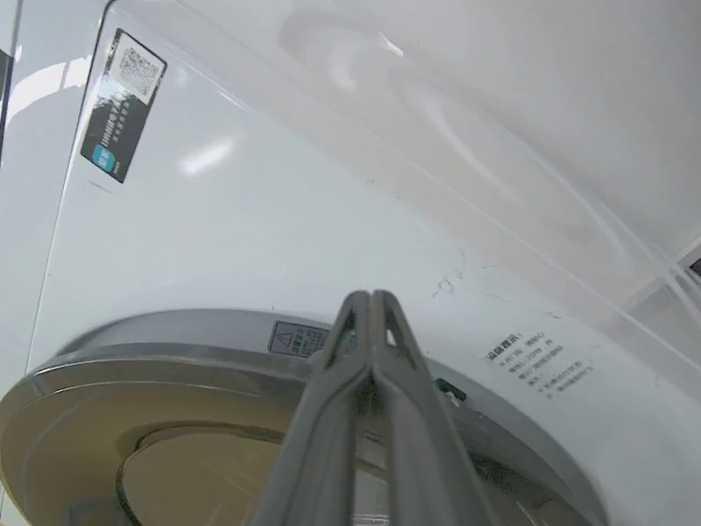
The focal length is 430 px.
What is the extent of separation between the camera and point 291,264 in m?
0.21

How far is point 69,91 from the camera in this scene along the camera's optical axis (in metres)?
0.20

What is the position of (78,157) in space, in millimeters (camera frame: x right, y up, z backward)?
(-131, 51, -211)

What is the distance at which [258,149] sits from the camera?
186mm

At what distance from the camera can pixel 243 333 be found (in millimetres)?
223

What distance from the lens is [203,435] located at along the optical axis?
0.31 m

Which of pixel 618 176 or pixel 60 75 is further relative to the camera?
pixel 618 176

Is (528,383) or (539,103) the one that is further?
(539,103)

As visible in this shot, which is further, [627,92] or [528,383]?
[627,92]

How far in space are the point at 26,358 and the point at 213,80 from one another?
10.37 inches

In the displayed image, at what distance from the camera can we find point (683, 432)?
22.3 centimetres

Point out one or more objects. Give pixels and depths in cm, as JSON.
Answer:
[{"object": "washing machine door", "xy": [95, 423], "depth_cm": 26.8}]

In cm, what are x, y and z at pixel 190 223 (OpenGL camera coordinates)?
(-7.8, 1.9, -21.4)

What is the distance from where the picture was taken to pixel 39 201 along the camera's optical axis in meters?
0.23

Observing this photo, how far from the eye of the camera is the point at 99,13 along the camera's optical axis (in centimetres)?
17.4

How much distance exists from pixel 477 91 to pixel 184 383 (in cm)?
57.3

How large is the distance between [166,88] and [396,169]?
0.339ft

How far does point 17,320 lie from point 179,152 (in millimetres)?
195
